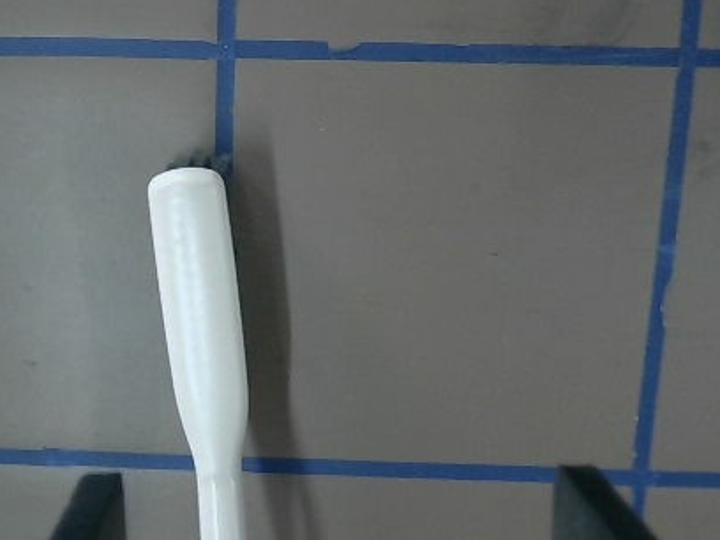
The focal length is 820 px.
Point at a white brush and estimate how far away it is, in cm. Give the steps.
Location: (195, 262)
Edge pixels: (177, 400), (245, 392)
Span in the image = √((245 - 177)² + (400 - 392)²) = 68 px
Physical span ≈ 3.4 cm
Distance = focal length · physical span / span in the image = 820 · 3.4 / 68 = 41.0 cm
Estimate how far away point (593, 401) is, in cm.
46.2
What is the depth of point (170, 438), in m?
0.472
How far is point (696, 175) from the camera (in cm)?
44.1
